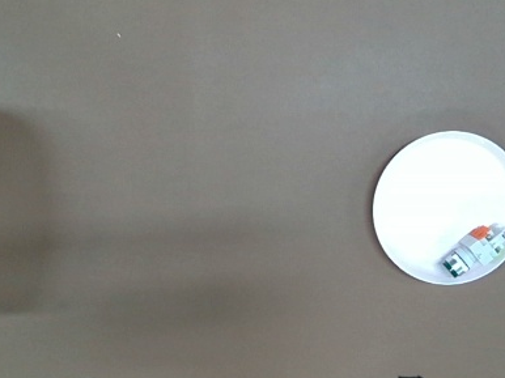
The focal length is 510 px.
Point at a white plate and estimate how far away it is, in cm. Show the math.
Position in the image: (452, 182)
Edges: (450, 131), (450, 284)
Apparent size = 284 - 131 = 153 px
Physical size ≈ 18.4 cm
Depth = focal length · physical size / apparent size = 510 · 18.4 / 153 = 61.3 cm
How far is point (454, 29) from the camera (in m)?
0.59
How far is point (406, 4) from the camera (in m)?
0.59
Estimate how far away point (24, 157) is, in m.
0.62
